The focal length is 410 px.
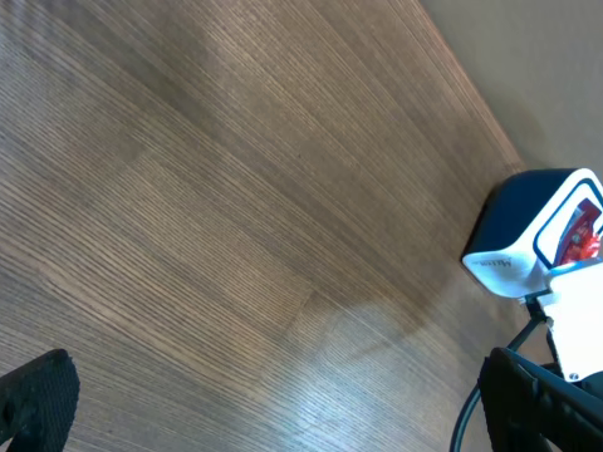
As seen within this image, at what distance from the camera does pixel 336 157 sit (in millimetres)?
337

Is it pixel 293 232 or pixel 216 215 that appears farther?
pixel 293 232

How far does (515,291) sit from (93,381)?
0.395m

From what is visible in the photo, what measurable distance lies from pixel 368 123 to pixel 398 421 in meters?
0.271

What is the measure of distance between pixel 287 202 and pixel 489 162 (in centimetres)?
26.4

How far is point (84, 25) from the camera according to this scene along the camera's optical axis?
0.233 m

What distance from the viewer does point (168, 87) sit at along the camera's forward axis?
26.0cm

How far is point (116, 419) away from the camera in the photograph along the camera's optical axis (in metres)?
0.242

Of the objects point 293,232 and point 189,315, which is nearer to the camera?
point 189,315

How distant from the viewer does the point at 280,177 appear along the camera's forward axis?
12.10 inches

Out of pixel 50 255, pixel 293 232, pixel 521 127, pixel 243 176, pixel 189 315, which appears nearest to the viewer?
pixel 50 255

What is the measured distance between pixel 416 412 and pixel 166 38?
38.1 centimetres

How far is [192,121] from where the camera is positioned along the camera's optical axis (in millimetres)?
269

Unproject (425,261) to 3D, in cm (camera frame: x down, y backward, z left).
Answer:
(3.4, -39.6, -11.8)

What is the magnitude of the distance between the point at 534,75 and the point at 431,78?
9.9cm

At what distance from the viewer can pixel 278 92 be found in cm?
30.6

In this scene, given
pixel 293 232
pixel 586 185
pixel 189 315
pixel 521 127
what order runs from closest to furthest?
pixel 189 315, pixel 293 232, pixel 586 185, pixel 521 127

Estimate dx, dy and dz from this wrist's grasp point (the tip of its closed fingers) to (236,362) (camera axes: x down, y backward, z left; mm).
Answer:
(63, -192, 40)

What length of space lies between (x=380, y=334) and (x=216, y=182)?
19.9 cm

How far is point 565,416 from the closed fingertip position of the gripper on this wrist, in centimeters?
5.6

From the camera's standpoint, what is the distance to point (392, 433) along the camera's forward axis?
37.3 cm

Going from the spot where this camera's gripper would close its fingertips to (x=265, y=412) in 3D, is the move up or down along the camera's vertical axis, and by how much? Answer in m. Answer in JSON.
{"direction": "down", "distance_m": 0.104}

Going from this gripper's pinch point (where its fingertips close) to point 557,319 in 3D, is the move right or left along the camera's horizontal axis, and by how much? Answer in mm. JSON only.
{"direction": "right", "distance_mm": 185}

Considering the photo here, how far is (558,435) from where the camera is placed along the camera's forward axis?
0.072 m

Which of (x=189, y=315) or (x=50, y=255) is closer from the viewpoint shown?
(x=50, y=255)

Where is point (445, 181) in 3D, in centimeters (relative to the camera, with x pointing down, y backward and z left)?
(-4.4, -41.2, -14.2)

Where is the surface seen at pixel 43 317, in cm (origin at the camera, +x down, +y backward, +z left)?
(5.1, -22.1, 14.6)
